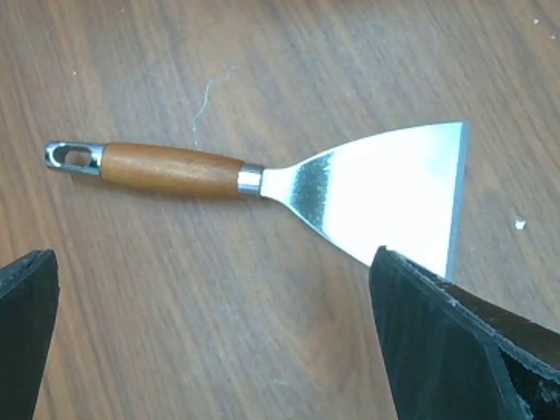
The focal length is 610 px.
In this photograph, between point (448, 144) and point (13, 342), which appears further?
point (448, 144)

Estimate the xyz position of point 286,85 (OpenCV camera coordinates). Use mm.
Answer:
(3, -69, 338)

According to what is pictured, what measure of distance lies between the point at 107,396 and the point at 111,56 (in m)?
0.198

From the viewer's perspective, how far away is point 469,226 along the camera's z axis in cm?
31.2

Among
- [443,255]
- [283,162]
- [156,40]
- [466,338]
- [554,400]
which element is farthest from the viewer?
[156,40]

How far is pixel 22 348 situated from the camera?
118mm

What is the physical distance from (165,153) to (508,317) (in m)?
0.245

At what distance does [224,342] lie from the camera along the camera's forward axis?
324 millimetres

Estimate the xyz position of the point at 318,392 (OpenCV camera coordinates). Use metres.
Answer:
(0.019, 0.092, 0.312)

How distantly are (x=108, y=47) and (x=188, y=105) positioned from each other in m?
0.067

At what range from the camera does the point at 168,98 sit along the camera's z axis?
348 mm

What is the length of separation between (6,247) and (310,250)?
182mm

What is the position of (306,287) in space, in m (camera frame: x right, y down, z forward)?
(0.013, 0.040, 0.321)

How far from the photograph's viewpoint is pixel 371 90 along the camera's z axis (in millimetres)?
330

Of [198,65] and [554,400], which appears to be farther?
[198,65]

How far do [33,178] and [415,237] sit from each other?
0.224m

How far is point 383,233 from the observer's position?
1.035 ft

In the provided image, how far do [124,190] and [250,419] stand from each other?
0.143 meters

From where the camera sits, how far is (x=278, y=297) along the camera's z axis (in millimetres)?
322

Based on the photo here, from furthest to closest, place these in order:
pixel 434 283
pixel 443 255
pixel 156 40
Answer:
pixel 156 40, pixel 443 255, pixel 434 283

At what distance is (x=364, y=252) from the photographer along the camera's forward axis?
1.034 ft

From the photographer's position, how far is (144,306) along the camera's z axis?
0.333 metres

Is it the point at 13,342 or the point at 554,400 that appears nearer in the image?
the point at 554,400
